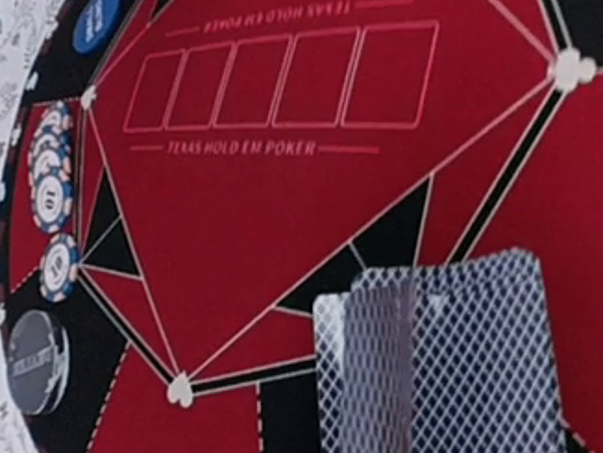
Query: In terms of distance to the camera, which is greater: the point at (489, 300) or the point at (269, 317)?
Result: The point at (269, 317).
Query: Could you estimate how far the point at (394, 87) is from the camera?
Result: Around 9.5 inches.
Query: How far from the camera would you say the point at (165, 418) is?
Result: Around 10.9 inches.
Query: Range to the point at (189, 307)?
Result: Around 11.1 inches.
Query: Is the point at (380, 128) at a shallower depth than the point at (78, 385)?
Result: Yes.
